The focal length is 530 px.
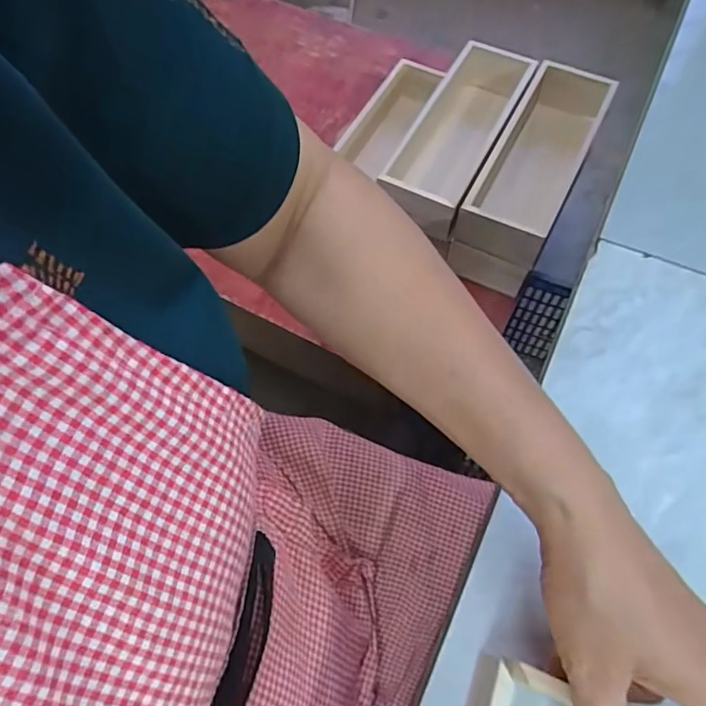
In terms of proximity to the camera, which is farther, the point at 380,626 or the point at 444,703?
the point at 380,626

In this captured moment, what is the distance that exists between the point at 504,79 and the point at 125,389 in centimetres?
77.8

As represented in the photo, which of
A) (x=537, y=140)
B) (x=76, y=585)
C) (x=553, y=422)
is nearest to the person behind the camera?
(x=76, y=585)

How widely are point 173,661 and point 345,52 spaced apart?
1000 millimetres

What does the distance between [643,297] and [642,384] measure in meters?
0.07

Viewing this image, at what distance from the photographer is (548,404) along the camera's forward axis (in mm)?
261

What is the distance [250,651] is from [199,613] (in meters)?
0.17

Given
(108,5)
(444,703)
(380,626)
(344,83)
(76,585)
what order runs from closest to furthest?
1. (76,585)
2. (108,5)
3. (444,703)
4. (380,626)
5. (344,83)

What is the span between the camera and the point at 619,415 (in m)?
0.38

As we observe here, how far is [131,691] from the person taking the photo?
14.2 cm

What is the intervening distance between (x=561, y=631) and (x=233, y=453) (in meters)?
0.18

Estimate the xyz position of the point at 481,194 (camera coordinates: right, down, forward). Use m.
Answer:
(0.151, -0.187, 0.629)

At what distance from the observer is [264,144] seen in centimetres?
24.1

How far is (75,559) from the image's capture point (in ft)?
0.43

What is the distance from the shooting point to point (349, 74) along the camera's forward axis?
0.92m

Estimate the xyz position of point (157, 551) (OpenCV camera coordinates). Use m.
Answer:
(-0.054, 0.055, 0.147)

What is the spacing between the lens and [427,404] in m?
0.27

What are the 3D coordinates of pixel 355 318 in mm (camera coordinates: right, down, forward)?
(1, -17, 269)

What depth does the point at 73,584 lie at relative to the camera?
13.1 cm

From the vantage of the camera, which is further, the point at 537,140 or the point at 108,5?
the point at 537,140

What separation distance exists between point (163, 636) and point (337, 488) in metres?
0.27

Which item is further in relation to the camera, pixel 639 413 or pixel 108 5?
pixel 639 413

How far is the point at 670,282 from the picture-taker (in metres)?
0.42
